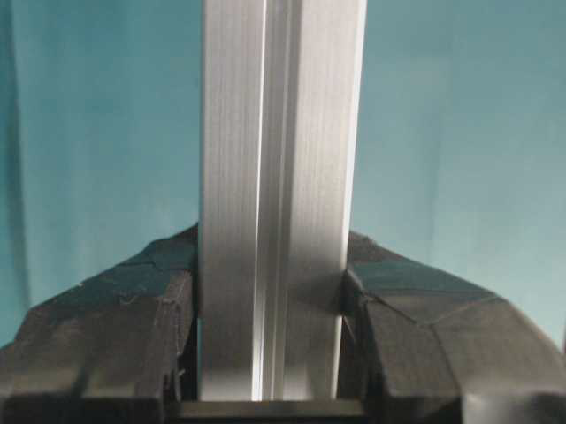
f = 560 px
Find a rail and give the pixel. -> (279, 158)
